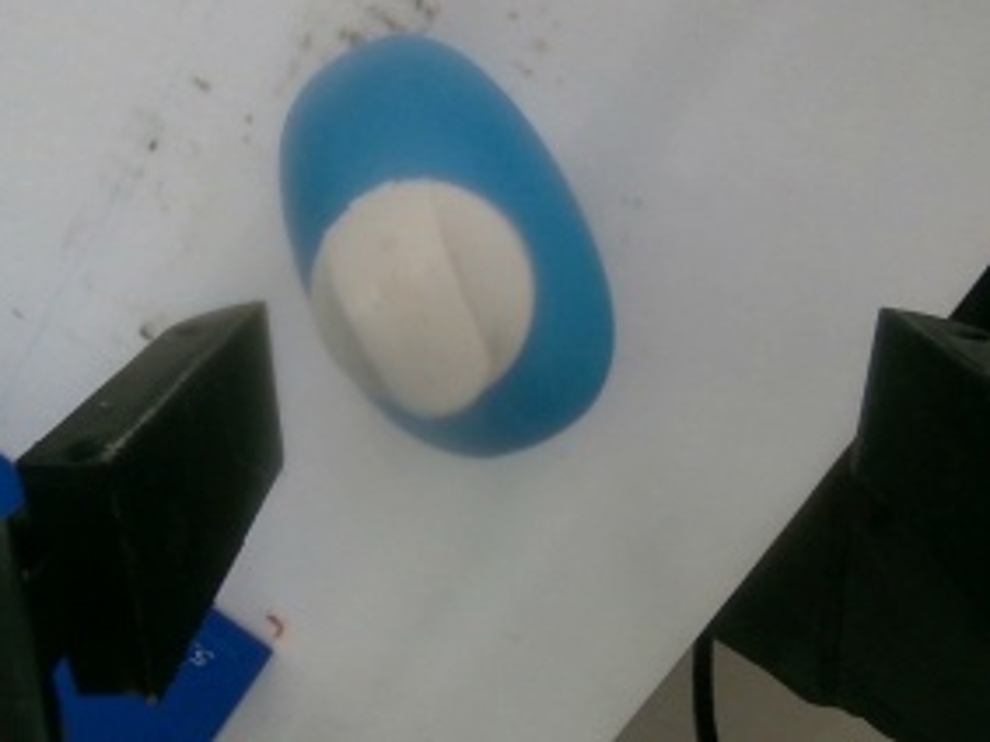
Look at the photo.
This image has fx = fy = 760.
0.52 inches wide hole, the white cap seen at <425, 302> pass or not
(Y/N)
N
